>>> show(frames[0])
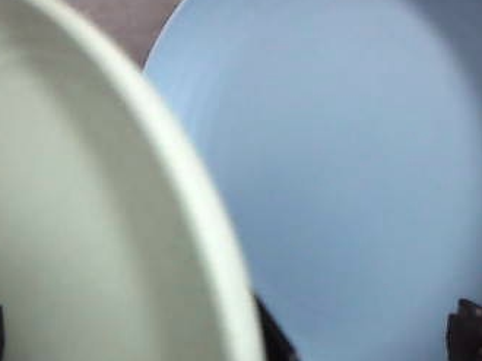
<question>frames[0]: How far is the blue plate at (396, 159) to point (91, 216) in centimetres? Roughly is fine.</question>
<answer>~13 cm</answer>
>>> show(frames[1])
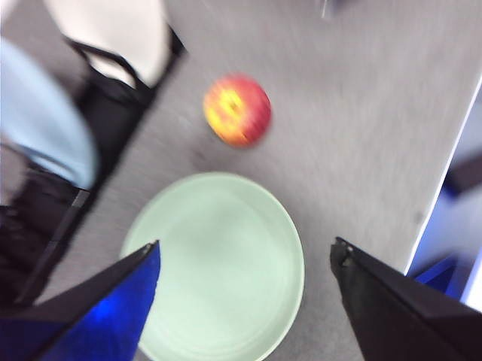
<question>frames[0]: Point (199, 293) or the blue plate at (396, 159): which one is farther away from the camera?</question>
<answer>the blue plate at (396, 159)</answer>
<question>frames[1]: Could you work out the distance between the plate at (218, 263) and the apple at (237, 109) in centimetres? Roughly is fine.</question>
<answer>~17 cm</answer>
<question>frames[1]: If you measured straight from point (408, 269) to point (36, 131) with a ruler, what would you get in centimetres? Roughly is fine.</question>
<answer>~46 cm</answer>
